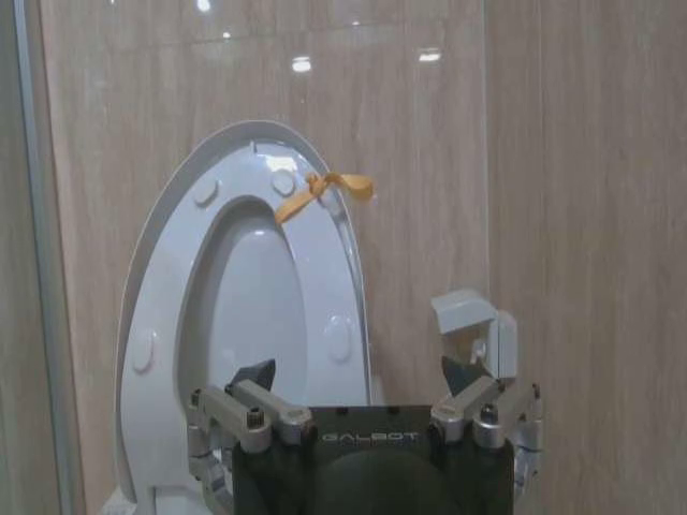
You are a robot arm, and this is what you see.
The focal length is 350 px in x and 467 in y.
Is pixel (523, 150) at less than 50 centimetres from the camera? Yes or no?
no
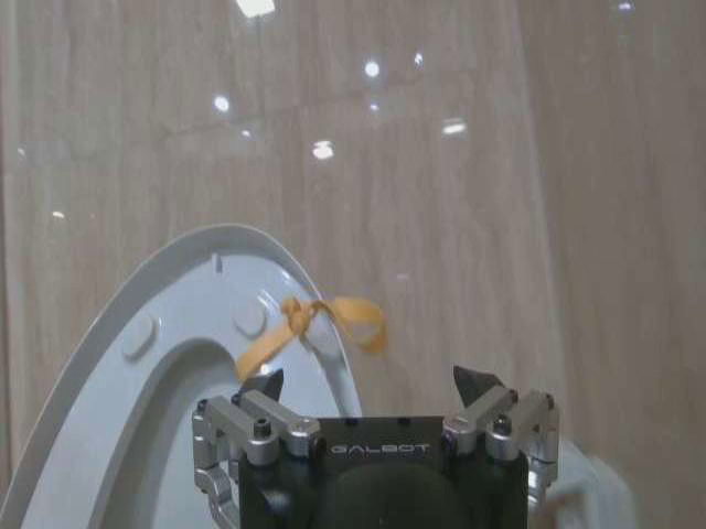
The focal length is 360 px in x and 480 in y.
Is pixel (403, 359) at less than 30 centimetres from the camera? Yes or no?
no
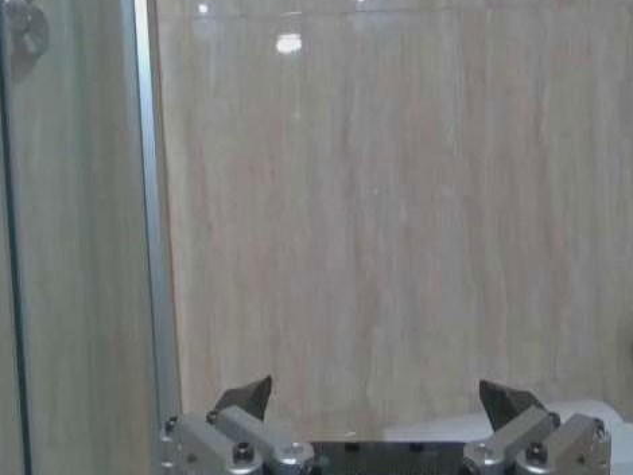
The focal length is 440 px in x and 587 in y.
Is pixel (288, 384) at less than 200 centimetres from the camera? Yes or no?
yes
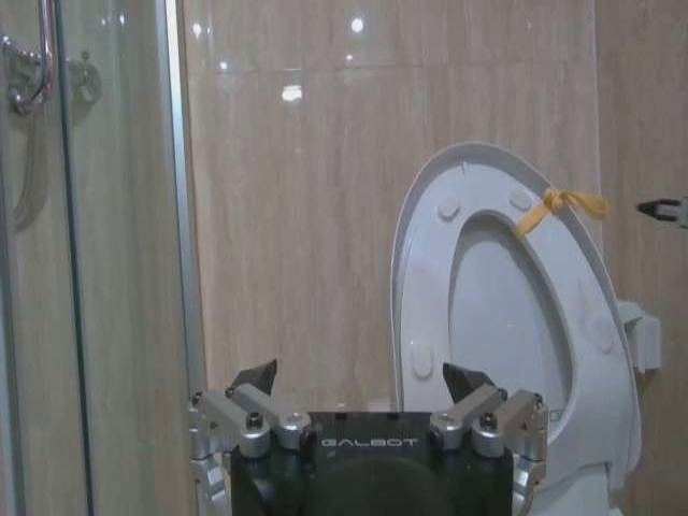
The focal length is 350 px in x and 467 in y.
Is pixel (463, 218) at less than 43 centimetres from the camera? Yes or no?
no
